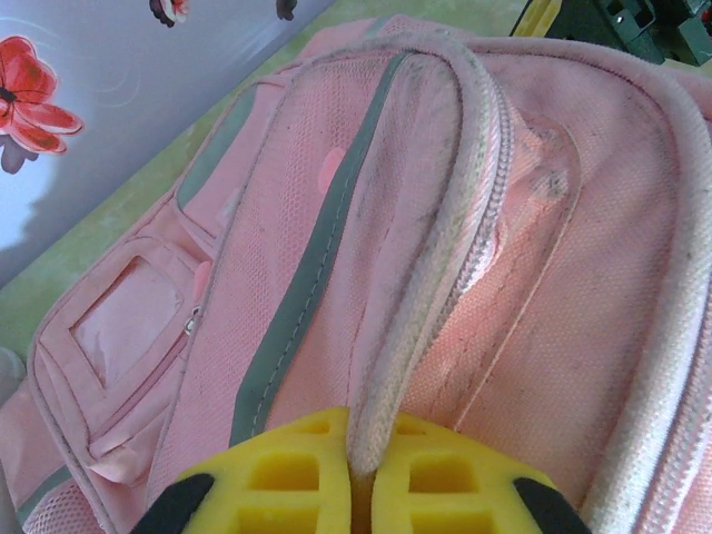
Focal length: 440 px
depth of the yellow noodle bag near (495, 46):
not visible
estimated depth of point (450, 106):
3 in
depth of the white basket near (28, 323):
not in frame
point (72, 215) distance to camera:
16 in
